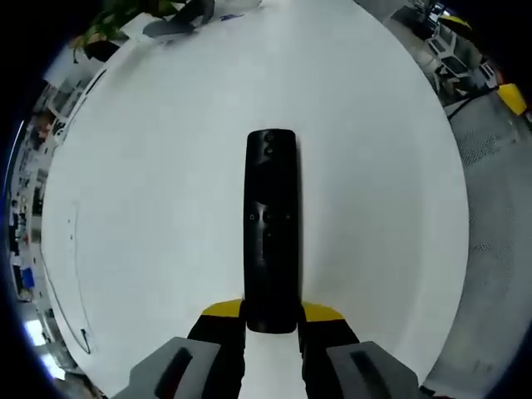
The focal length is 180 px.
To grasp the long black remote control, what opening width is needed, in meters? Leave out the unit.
0.035
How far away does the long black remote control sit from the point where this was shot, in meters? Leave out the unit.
0.104
